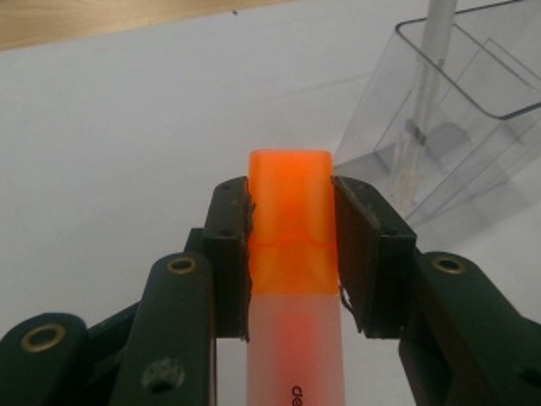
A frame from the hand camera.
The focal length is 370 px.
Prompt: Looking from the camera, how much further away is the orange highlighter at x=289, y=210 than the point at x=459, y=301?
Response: 34 mm

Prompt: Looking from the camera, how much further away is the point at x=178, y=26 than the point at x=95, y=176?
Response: 92 mm

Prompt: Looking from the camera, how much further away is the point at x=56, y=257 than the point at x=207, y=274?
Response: 109 mm

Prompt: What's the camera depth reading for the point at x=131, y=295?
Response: 177 mm

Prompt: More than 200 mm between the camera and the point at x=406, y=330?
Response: No

